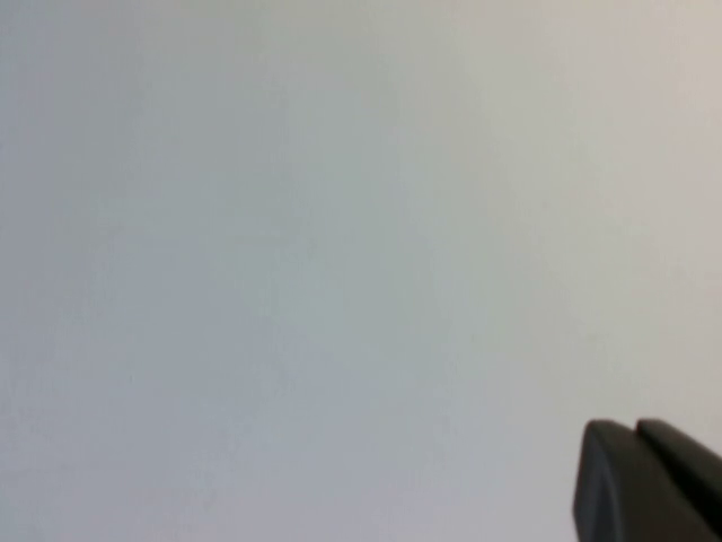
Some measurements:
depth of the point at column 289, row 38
Looks like 44.3 centimetres.
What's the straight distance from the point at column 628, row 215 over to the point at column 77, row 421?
Around 39.7 centimetres.
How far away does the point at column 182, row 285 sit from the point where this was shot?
Estimated at 46.0 centimetres.
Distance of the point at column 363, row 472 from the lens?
Its depth is about 47.5 centimetres.
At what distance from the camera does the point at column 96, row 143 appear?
It's 44.8 centimetres away.
